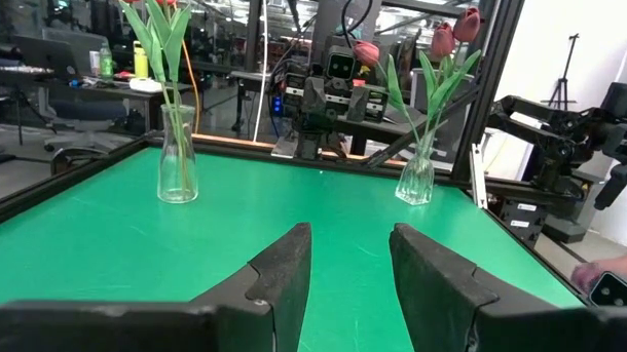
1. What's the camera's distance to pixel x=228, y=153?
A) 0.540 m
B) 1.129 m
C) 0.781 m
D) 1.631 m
C
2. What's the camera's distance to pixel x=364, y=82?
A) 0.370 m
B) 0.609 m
B
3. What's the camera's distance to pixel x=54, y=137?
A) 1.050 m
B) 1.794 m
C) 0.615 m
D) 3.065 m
D
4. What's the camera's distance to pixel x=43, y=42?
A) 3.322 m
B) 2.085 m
B
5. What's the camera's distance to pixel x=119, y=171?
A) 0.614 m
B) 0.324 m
A
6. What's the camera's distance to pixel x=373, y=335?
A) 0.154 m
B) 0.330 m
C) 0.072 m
B
